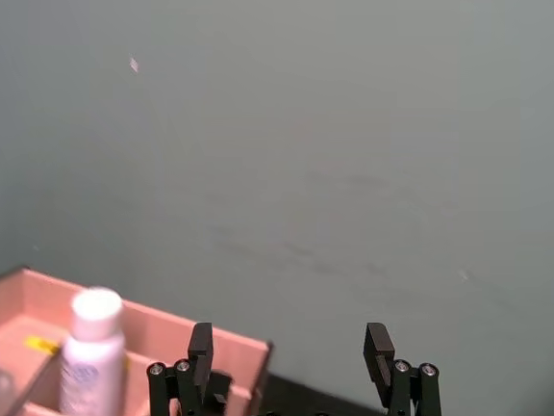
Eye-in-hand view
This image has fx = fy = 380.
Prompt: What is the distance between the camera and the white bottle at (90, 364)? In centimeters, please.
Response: 26.9 cm

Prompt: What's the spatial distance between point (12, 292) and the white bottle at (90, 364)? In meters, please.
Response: 0.178 m

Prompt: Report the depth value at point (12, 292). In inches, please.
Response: 15.0 in

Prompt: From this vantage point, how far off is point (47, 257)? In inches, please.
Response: 22.3 in

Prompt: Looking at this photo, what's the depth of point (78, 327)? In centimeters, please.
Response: 26.6 cm

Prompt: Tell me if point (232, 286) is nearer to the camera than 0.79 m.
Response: yes

